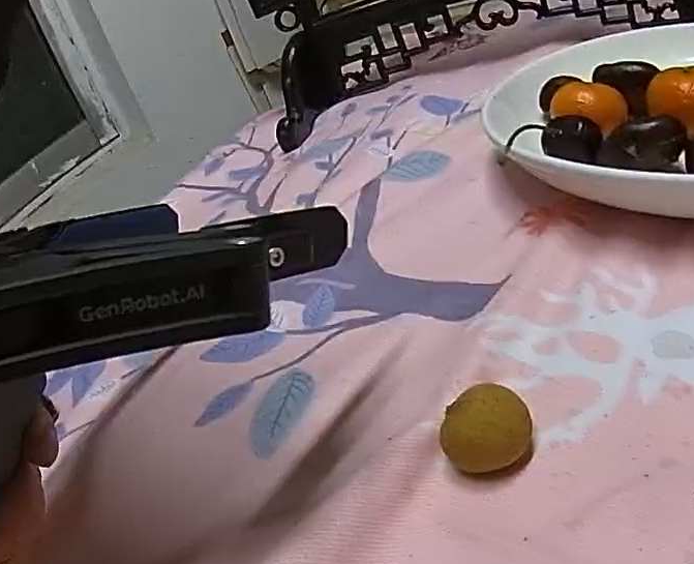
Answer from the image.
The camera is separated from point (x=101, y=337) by 129 mm.
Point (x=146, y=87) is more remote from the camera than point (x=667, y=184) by 1158 mm.
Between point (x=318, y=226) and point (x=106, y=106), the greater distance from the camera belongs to point (x=106, y=106).
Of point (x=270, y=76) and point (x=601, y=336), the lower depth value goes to point (x=601, y=336).
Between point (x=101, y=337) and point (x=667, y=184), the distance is 181 mm.
